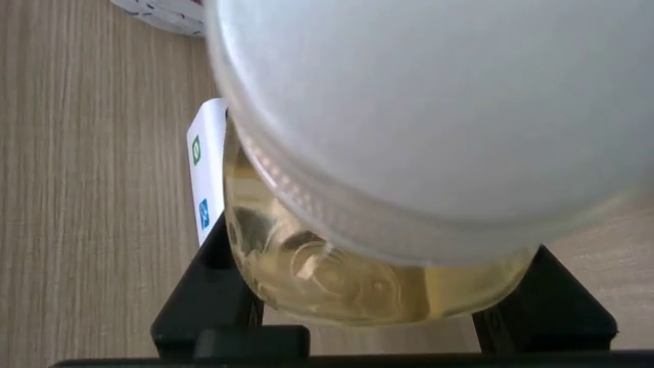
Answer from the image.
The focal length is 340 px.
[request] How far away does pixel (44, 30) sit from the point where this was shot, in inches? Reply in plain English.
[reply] The camera sees pixel (44, 30) at a depth of 9.0 in.
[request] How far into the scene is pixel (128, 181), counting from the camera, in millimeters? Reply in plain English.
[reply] Seen from the camera, pixel (128, 181) lies at a depth of 222 mm.
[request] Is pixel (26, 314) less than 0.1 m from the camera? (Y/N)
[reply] N
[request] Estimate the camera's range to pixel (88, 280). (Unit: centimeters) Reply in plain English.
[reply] The camera is separated from pixel (88, 280) by 19.3 cm.
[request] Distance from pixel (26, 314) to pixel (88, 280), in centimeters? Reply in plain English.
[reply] Between pixel (88, 280) and pixel (26, 314), the distance is 2.9 cm.
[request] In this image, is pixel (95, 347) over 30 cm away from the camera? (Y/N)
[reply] N
